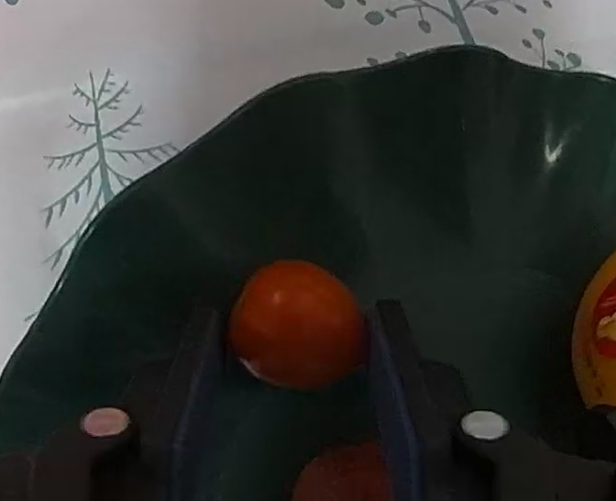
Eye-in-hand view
How far away from the viewer does the surface at (308, 83) sit?
A. 4.8 inches
B. 2.3 inches
C. 10.0 inches

A

In this picture, how far from the camera is the surface at (84, 453)?
A. 2.9 inches
B. 4.7 inches

A

In this picture, how far from the camera is the surface at (347, 119)?
A. 2.1 inches
B. 1.4 inches
C. 5.1 inches
D. 3.3 inches

C

What's the distance to the surface at (259, 157) from the camera position?
A. 4.9 inches
B. 2.8 inches

A

Checking: how far is the surface at (347, 119) from the surface at (472, 148)?
A. 2.6 inches
B. 1.4 inches
C. 5.2 inches

B

Quick one: depth of the surface at (472, 148)?
A. 5.4 inches
B. 3.1 inches
C. 1.0 inches
D. 1.8 inches

A

depth from camera for the surface at (574, 121)
A. 2.3 inches
B. 3.5 inches
C. 1.5 inches
D. 5.4 inches

D

